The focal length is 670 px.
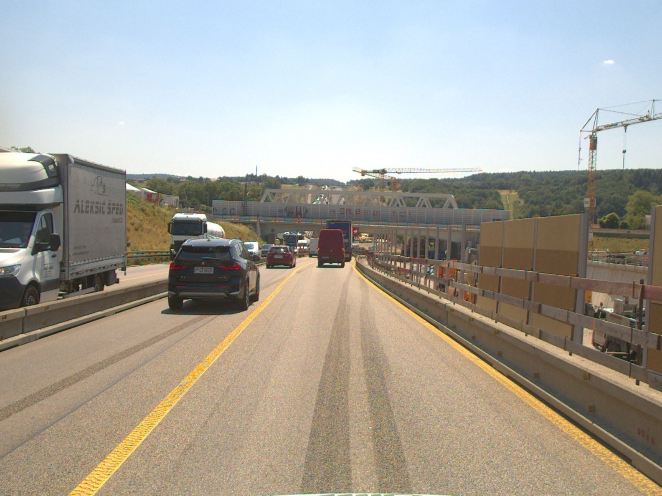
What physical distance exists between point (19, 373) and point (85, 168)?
28.6ft

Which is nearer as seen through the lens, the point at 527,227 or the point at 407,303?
the point at 407,303

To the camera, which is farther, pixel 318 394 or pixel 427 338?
pixel 427 338

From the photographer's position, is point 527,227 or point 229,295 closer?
point 229,295

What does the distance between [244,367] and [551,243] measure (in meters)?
20.3

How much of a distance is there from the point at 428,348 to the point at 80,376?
16.8ft

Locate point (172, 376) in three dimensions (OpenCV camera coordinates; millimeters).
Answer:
(-1837, 1427, 7830)

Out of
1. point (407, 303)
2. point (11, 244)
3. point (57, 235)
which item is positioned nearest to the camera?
point (11, 244)

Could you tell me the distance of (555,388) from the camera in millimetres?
6847

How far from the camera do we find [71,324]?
12.0 meters

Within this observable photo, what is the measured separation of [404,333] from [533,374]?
4.73 metres

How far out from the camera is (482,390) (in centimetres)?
738

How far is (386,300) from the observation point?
63.6ft

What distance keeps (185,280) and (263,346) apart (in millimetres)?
4767

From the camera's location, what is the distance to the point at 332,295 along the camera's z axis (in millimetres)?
21309

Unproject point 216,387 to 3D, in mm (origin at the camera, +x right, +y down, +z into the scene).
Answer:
(-1249, 1447, 7359)

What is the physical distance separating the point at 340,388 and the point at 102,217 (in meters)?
11.3

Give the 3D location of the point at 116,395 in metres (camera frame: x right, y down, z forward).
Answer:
(-2.20, 1.44, 6.93)

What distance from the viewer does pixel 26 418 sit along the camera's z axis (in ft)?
19.5

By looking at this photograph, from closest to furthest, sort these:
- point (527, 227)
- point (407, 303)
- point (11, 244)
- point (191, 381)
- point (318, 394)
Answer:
point (318, 394) < point (191, 381) < point (11, 244) < point (407, 303) < point (527, 227)

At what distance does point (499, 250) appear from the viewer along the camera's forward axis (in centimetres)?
3378

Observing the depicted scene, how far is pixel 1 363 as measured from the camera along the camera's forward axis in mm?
8764

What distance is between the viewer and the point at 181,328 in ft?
40.7
